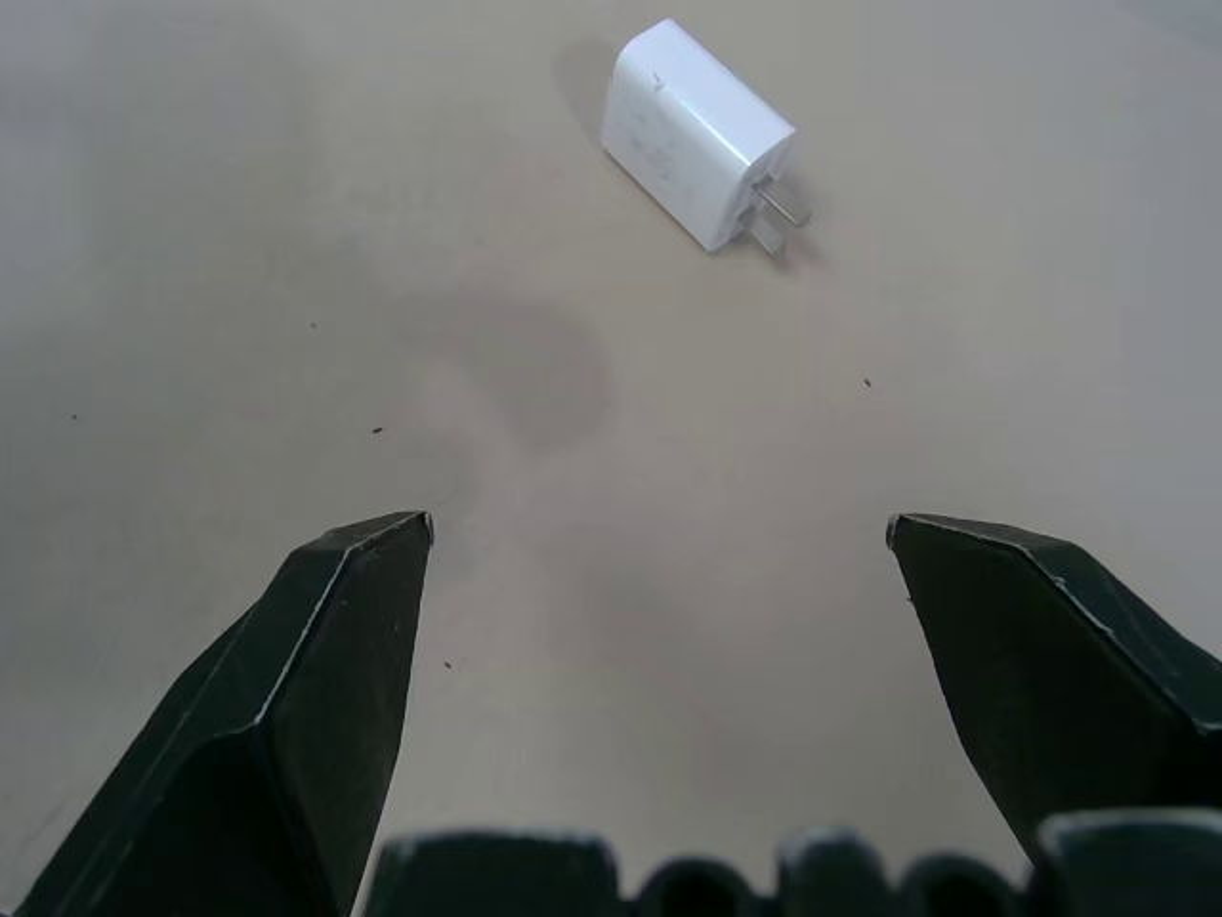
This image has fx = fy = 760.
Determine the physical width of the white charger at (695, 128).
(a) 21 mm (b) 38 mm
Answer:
b
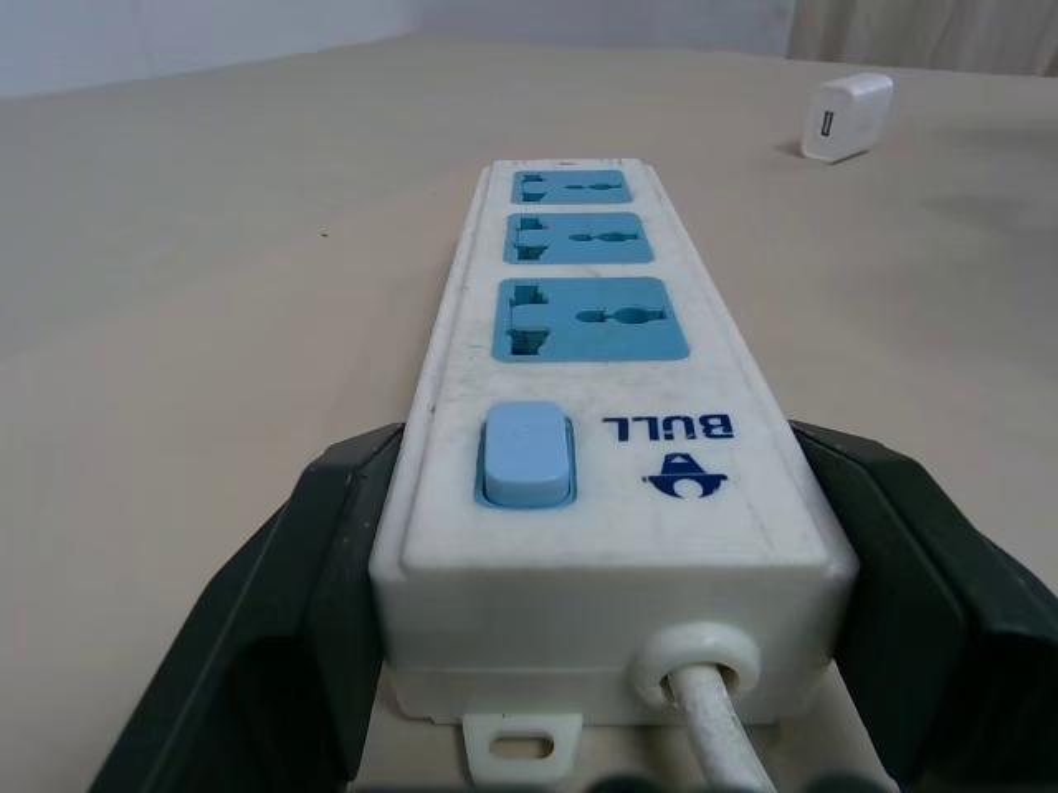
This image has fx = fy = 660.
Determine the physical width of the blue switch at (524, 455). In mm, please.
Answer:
12 mm
